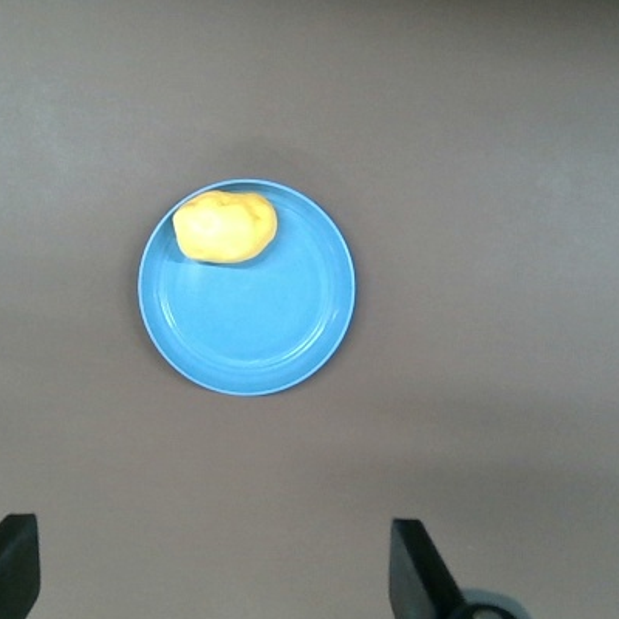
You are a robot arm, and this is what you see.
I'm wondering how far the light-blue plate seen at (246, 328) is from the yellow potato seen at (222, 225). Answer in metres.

0.108

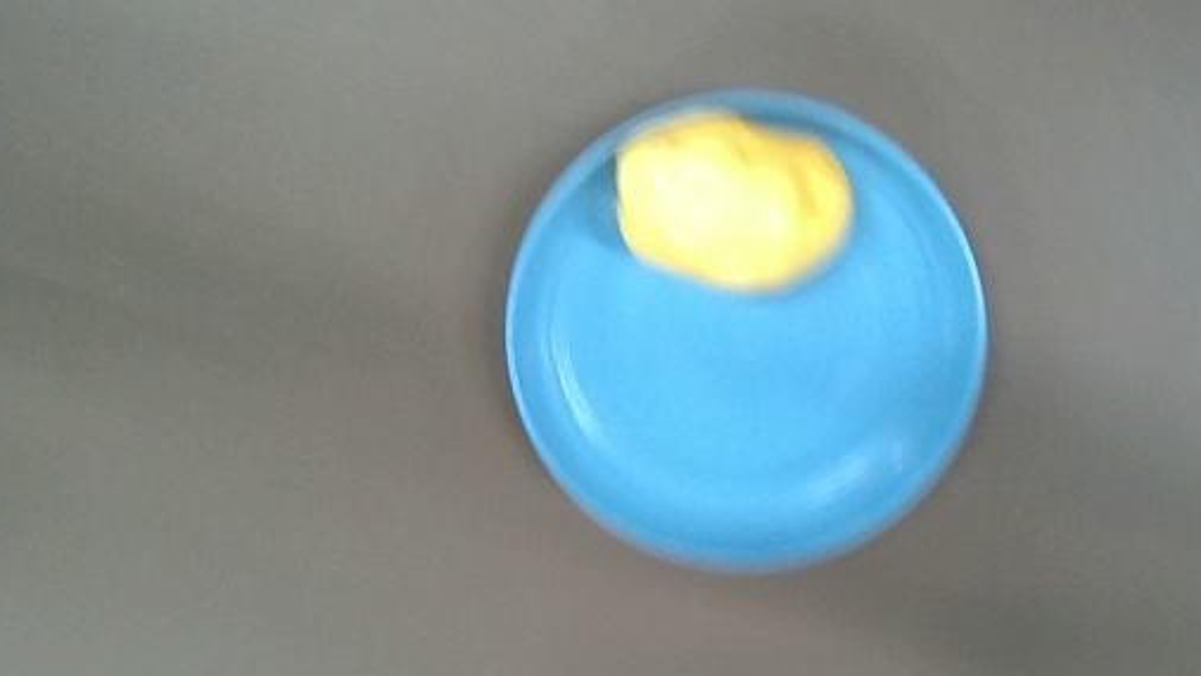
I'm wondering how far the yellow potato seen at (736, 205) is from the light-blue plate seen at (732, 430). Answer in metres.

0.111

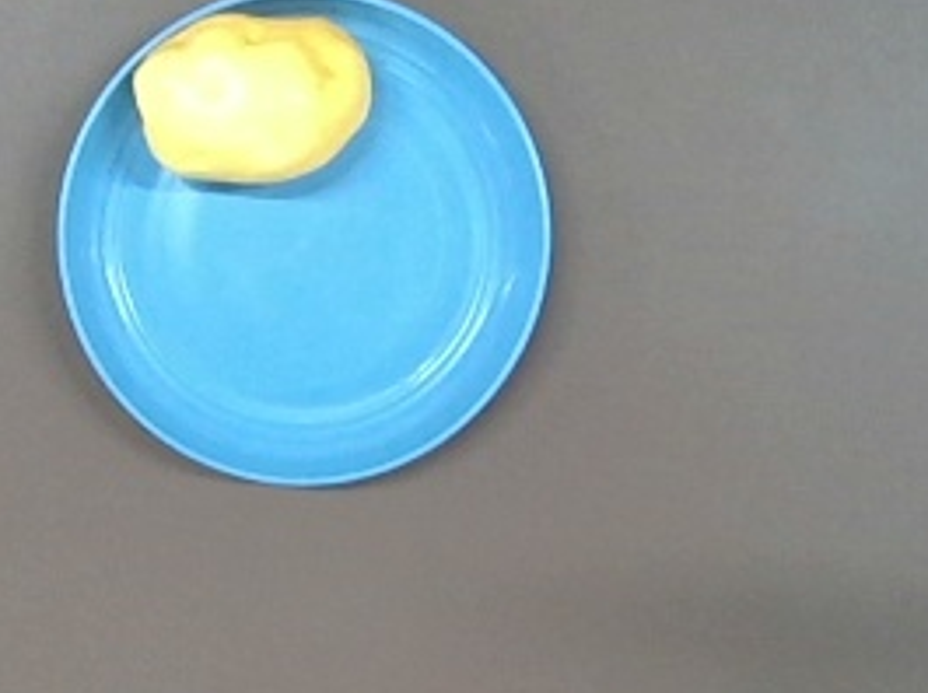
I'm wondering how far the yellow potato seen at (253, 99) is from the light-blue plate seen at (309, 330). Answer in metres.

0.103

